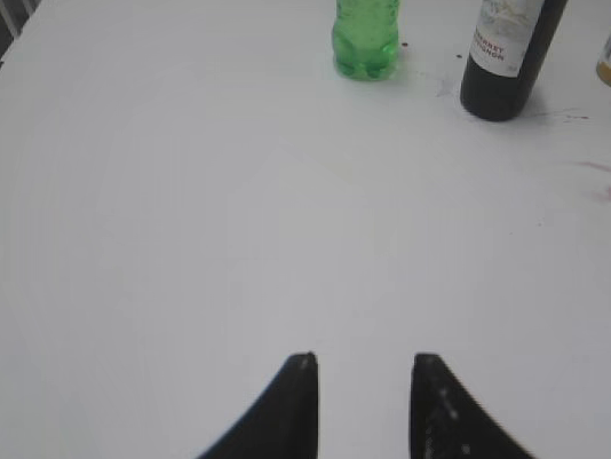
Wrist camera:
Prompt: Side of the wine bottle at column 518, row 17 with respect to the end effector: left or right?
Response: right

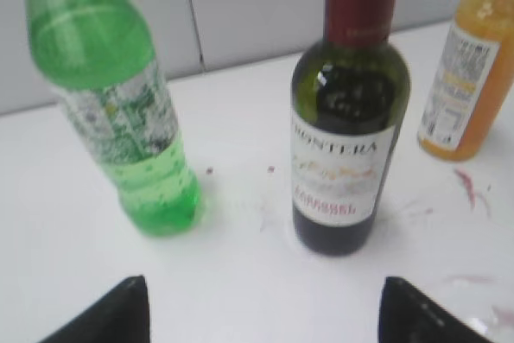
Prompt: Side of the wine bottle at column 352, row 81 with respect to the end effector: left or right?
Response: right

